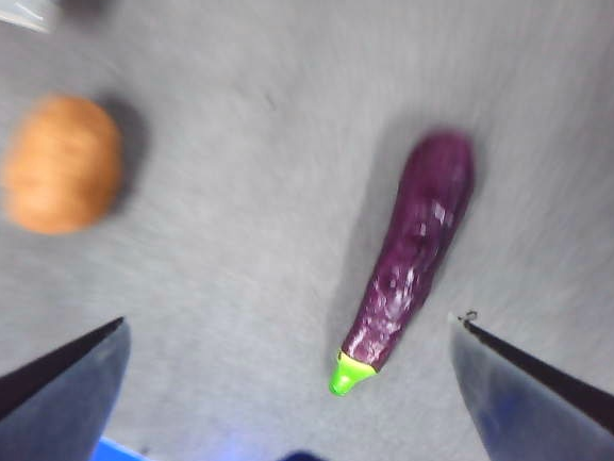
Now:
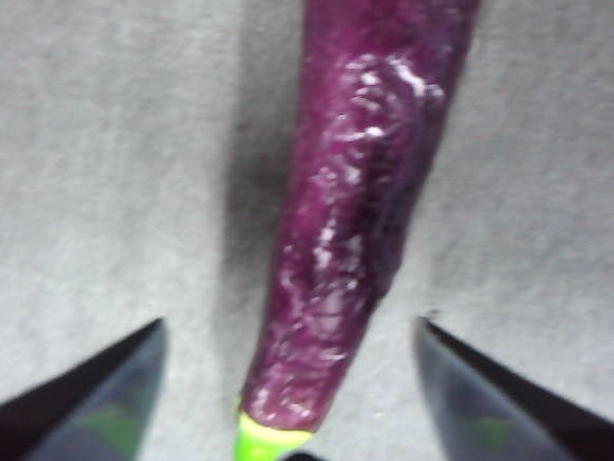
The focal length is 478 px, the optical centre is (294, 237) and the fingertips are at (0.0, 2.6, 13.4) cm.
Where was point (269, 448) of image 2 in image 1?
[352, 377]
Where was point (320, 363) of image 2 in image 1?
[386, 331]
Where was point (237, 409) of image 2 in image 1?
[338, 353]
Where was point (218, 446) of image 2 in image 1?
[318, 384]
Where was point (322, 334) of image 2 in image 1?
[390, 315]
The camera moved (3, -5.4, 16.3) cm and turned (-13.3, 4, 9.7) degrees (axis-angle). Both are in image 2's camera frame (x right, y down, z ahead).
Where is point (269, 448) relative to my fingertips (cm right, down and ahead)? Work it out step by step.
Same point in image 1: (352, 377)
Lens distortion: small
Corrected for the turn = (352, 377) rotated by (13.3, -4, -9.7) degrees = (329, 254)
Parallax in y = 254 - 448 = -194 px
Pixels from centre = 254 - 237 = 17 px
Depth = (focal length * move down - pixels from centre * move ahead) / parallax = (478 * (-5.4) - 17 * 16.3) / (-194) = (-2581.2 - 277.1) / (-194) = -2858.3 / (-194) = 14.7 cm
Right of the camera = (x - centre x) * depth / focal length = (269 - 294) * 14.7 / 478 = -0.8 cm
Down from the camera = (y - centre y) * depth / focal length = (448 - 237) * 14.7 / 478 = 6.5 cm
From the fingertips = (right, down, depth) - fingertips = (-0.8, 6.5, 14.7) - (0.0, 2.6, 13.4) = (-0.8, 3.9, 1.3) cm
Would the fingertips close on that exact spot? no
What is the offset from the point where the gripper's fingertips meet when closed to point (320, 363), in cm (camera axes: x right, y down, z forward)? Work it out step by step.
Same point in image 1: (386, 331)
Lens distortion: small
Corrected for the turn = (386, 331) rotated by (13.3, -4, -9.7) degrees = (356, 205)
Parallax in y = 205 - 363 = -158 px
Pixels from centre = 205 - 237 = -32 px
Depth = (focal length * move down - pixels from centre * move ahead) / parallax = (478 * (-5.4) - (-32) * 16.3) / (-158) = (-2581.2 - (-521.6)) / (-158) = -2059.6 / (-158) = 13.0 cm
Right of the camera = (x - centre x) * depth / focal length = (320 - 294) * 13.0 / 478 = 0.7 cm
Down from the camera = (y - centre y) * depth / focal length = (363 - 237) * 13.0 / 478 = 3.4 cm
From the fingertips = (right, down, depth) - fingertips = (0.7, 3.4, 13.0) - (0.0, 2.6, 13.4) = (0.7, 0.8, -0.4) cm
Would the fingertips close on that exact spot? yes
